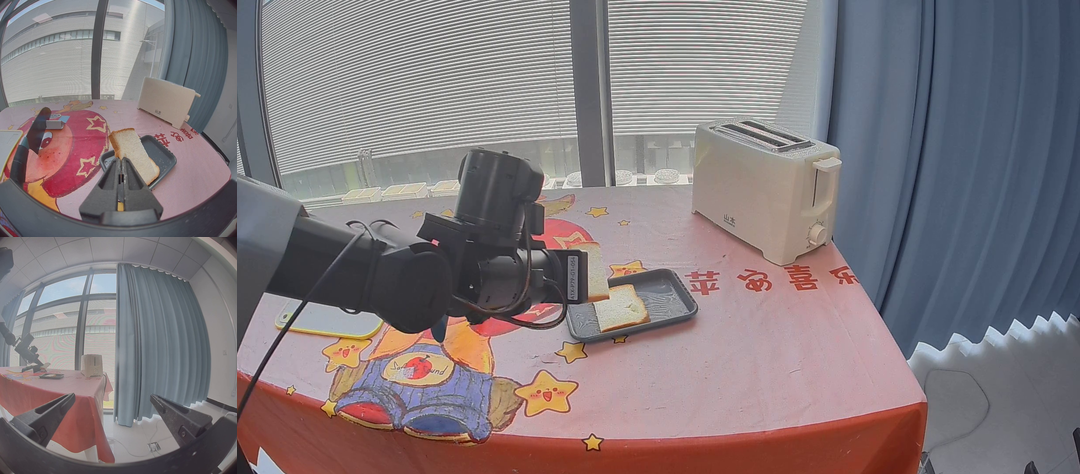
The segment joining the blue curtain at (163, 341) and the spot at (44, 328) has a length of 2.12 m.
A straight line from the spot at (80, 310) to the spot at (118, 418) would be 1.70 m long.
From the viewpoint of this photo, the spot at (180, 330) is 1.06 m away.
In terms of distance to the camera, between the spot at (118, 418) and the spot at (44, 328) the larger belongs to the spot at (44, 328).
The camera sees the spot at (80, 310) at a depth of 1.12 m.
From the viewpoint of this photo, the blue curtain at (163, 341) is 1.04 m away.
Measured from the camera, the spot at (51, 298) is 1.20 m away.
